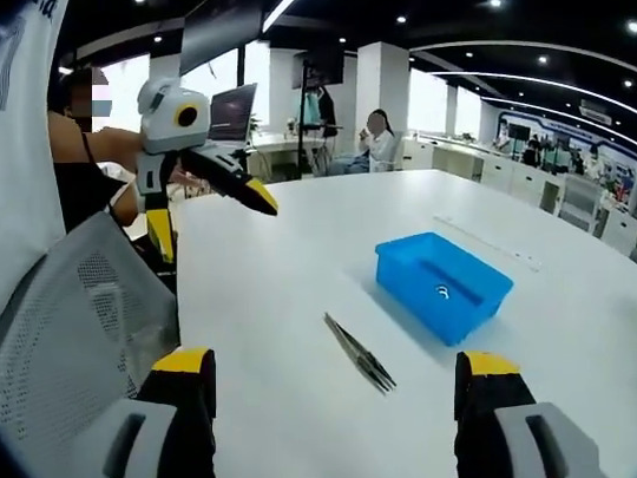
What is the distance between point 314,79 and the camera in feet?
5.669

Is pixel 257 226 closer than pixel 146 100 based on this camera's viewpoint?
No

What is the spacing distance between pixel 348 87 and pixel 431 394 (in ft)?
16.226

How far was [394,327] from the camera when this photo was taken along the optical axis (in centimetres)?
26.8

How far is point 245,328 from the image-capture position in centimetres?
26.8

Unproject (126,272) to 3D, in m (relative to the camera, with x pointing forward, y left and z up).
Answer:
(0.242, 0.240, -0.039)

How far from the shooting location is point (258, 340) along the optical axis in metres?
0.253

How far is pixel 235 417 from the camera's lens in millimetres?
169

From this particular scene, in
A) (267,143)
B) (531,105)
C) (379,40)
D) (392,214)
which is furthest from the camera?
(531,105)

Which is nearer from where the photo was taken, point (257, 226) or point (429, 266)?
point (429, 266)

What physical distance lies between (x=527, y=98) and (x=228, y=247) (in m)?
6.899

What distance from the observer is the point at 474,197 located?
29.62 inches

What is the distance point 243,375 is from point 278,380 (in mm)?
36

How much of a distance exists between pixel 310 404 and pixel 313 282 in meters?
0.182

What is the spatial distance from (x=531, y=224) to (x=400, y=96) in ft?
13.616

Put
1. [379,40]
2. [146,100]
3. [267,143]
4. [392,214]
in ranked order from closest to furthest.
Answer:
[146,100] → [392,214] → [267,143] → [379,40]

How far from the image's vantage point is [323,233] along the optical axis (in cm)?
48.7

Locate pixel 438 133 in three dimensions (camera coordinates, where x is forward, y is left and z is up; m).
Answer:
(4.759, -2.621, 2.367)

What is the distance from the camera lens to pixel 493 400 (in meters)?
0.076

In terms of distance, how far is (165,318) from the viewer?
27.8 centimetres

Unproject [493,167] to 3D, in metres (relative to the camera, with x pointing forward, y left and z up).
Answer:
(2.161, -1.894, 0.804)

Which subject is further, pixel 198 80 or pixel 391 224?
pixel 198 80

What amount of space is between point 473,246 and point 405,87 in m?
4.454
